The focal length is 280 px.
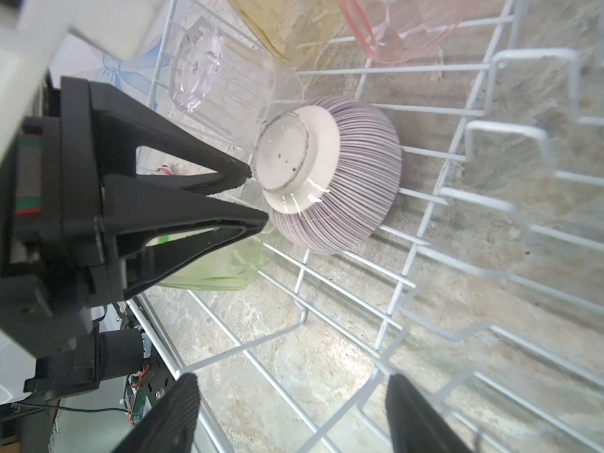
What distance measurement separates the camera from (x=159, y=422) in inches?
2.74

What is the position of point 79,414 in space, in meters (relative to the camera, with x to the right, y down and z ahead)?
(-0.496, 0.393, 0.610)

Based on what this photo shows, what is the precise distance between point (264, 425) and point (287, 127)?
10.21 inches

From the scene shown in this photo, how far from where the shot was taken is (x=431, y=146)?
8.14 inches

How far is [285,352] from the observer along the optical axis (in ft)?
0.878

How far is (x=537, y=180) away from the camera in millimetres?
167

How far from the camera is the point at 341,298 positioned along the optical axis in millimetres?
238

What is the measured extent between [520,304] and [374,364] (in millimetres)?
102

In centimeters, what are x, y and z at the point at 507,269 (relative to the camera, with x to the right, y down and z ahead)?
(12.0, 2.4, 17.1)

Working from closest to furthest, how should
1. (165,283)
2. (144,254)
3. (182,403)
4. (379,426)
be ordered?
1. (182,403)
2. (144,254)
3. (379,426)
4. (165,283)

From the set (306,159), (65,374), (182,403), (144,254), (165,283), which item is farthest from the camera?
(65,374)

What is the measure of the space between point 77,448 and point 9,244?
0.785 meters

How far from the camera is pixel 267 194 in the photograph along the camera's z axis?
18.2 cm

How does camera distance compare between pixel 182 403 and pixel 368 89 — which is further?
pixel 368 89

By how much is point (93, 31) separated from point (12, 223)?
60 mm

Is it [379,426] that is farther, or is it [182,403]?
[379,426]

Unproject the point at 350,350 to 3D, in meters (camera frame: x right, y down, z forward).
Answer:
(0.038, 0.092, 0.227)

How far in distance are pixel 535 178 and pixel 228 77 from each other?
0.671 ft

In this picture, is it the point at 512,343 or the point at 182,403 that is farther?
the point at 512,343

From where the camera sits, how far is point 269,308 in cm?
28.8

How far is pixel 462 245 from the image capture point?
0.613 ft

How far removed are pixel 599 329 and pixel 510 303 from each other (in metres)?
0.035

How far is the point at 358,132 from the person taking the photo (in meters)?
0.165
